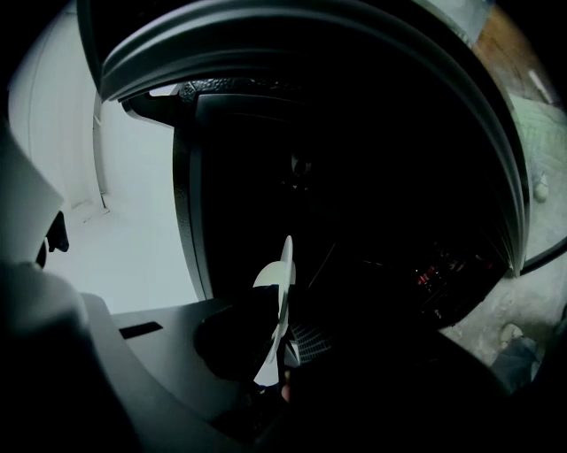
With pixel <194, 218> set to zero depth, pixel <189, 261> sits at 3 centimeters.
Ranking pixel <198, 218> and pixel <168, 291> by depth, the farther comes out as pixel <168, 291>.
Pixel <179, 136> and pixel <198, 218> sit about 6 centimeters from each other.
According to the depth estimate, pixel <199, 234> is 11 centimeters from the camera.
